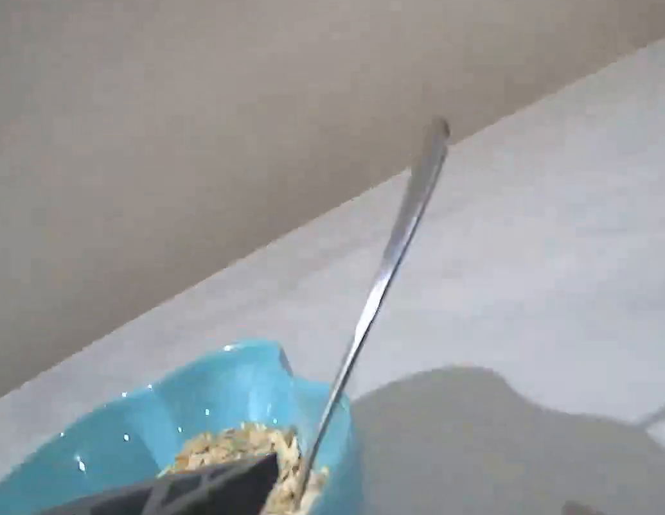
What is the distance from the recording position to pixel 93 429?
1.004ft

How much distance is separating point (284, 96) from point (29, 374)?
60.9cm

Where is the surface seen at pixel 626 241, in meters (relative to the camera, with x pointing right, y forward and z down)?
(0.142, 0.288, -0.009)

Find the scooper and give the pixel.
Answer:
(384, 277)

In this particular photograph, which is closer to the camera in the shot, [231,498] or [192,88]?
[231,498]

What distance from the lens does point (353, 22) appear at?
100.1cm

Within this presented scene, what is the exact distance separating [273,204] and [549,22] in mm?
556

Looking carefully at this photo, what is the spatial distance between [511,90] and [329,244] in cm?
54.0

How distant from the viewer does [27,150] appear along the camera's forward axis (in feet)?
3.289

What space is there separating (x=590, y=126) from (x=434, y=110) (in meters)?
0.482

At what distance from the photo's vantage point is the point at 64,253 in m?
1.036

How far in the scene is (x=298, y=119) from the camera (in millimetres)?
1025

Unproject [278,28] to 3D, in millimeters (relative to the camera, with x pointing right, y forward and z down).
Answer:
(-90, 996, -353)

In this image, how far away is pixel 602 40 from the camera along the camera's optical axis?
1.027 meters

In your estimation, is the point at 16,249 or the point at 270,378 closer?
the point at 270,378

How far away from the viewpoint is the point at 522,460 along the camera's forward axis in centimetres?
18.4

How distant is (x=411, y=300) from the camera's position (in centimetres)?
38.2

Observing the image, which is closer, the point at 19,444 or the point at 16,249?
the point at 19,444
